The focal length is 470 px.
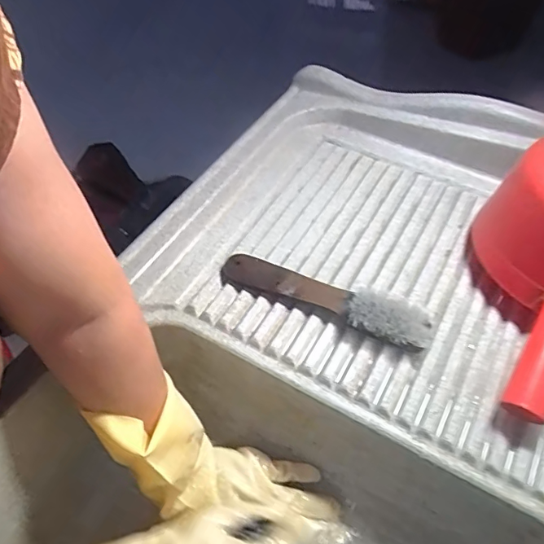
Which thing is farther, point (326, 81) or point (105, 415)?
point (326, 81)

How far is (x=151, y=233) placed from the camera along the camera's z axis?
490mm

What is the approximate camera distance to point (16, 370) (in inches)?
14.27

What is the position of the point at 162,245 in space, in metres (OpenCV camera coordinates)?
(-0.111, -0.027, 0.478)

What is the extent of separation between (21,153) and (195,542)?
1.044ft

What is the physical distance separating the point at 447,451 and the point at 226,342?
0.695ft

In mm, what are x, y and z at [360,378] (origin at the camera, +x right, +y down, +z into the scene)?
(79, 95, 419)

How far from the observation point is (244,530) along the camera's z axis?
0.392 metres

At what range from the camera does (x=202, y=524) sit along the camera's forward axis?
397mm

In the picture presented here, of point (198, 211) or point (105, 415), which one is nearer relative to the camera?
point (105, 415)

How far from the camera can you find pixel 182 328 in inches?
18.16

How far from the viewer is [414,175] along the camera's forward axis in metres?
0.580

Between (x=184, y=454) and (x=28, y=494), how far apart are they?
147mm

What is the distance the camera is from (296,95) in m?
0.644

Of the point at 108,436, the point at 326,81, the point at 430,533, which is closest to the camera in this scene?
the point at 108,436

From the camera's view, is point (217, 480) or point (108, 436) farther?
point (217, 480)

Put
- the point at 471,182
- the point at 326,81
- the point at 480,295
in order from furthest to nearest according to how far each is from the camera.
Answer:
1. the point at 326,81
2. the point at 471,182
3. the point at 480,295

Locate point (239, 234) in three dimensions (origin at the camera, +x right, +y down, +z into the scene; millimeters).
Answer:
(-36, -42, 524)

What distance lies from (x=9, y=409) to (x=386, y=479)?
0.332 m

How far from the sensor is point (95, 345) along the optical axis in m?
0.337

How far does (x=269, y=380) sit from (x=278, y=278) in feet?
0.327

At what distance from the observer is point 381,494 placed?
44.8 cm

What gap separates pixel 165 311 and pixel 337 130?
336mm
